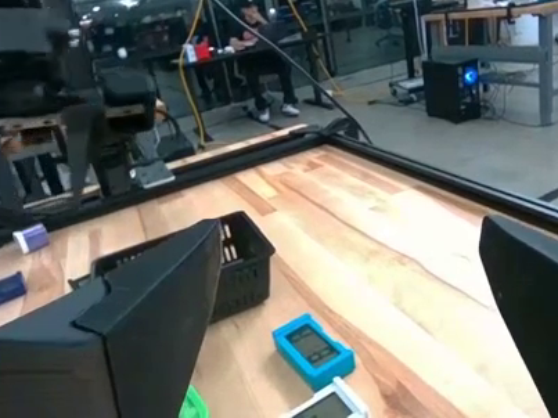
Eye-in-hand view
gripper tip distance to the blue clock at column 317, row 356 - 247 mm.
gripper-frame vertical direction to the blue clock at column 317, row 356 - Down.
